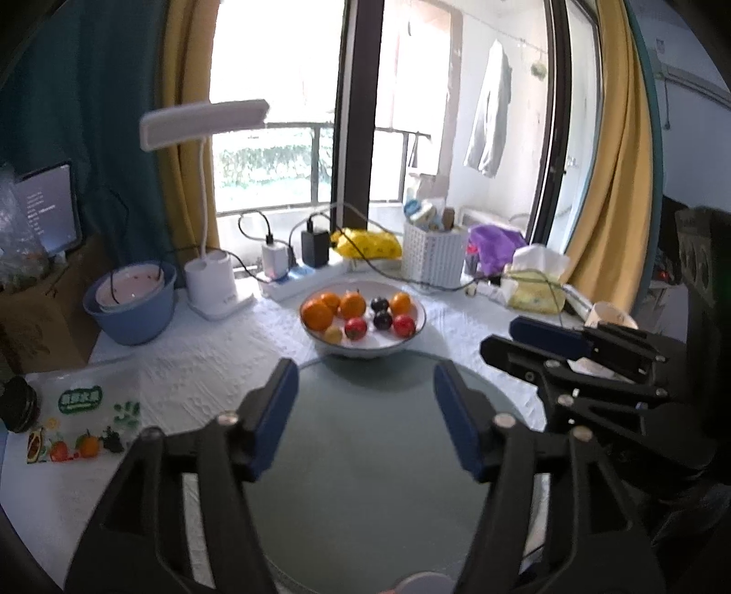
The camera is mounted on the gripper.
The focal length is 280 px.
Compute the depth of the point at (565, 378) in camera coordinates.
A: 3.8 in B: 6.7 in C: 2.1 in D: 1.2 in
A
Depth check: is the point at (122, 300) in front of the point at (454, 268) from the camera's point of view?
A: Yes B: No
A
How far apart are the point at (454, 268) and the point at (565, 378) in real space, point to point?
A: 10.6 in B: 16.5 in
B
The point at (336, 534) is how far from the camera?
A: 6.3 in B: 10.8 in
A
